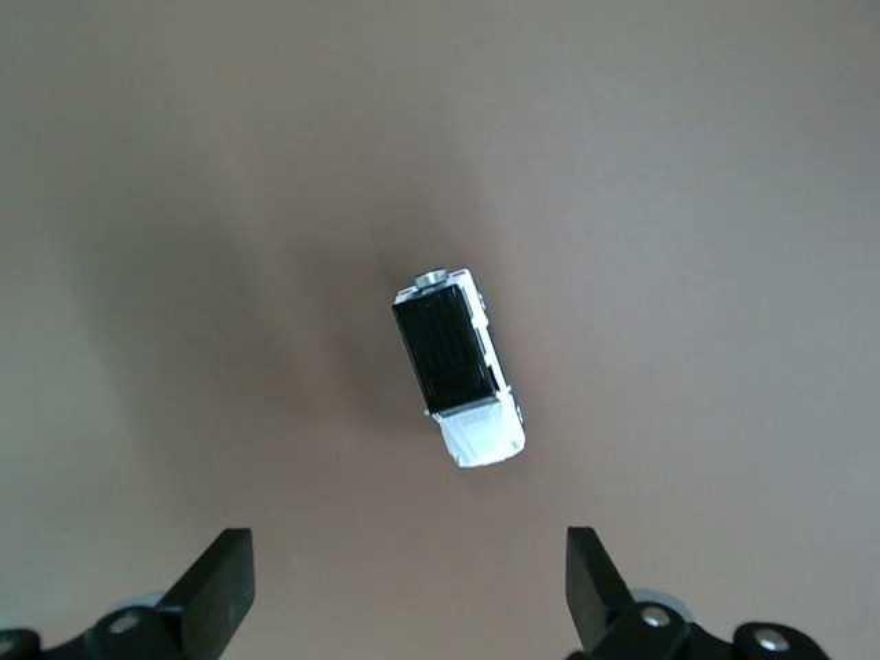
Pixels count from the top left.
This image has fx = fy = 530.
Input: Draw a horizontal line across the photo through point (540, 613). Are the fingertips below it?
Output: No
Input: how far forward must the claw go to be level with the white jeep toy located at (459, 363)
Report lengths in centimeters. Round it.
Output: 15 centimeters
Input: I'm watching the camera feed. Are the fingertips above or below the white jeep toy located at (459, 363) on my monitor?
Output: Below
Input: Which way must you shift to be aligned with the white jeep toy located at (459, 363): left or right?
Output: Right
